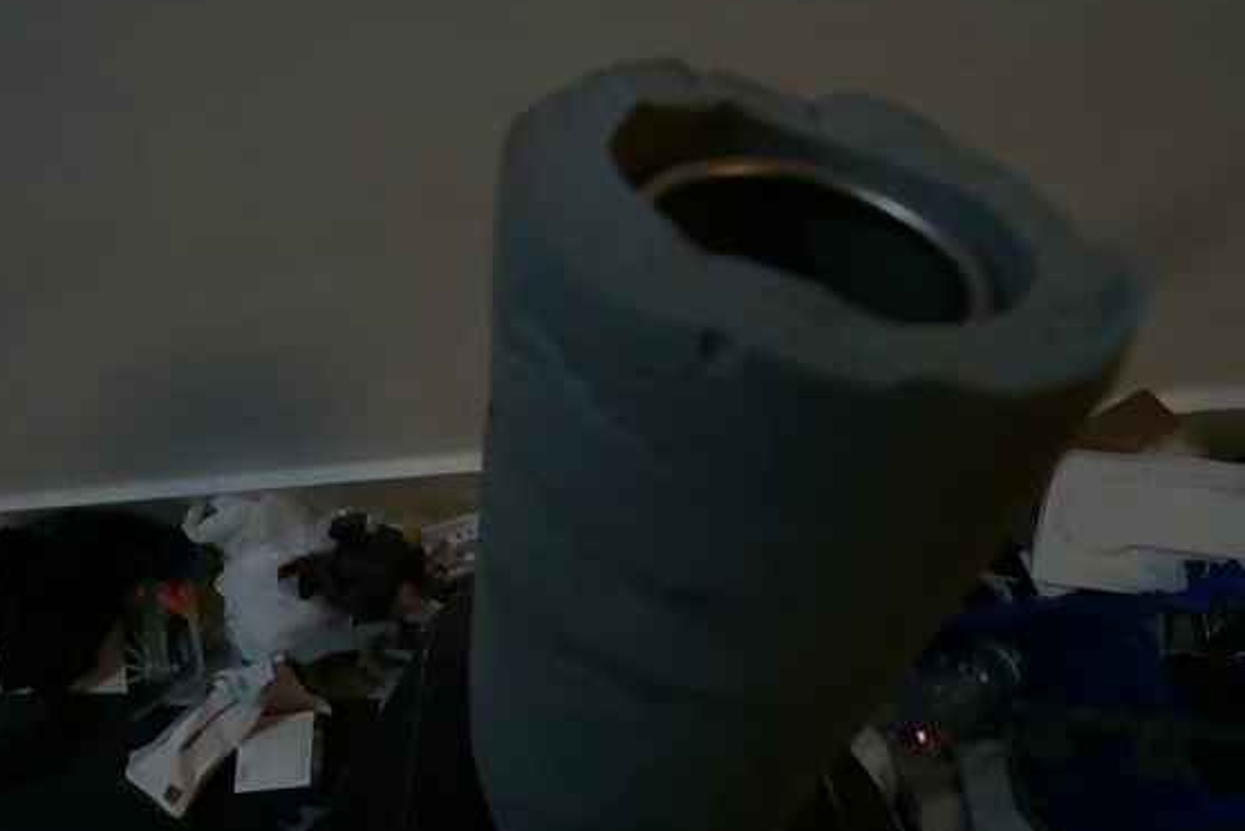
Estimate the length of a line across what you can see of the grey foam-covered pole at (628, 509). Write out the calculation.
Real span: about 5.3 cm
Opposite edges: (471, 725), (917, 116)
Span in the image = sqrt((917 - 471)^2 + (725 - 116)^2) = 755 px
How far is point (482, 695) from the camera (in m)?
0.06
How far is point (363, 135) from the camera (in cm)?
43.7
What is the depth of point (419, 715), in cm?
7.0
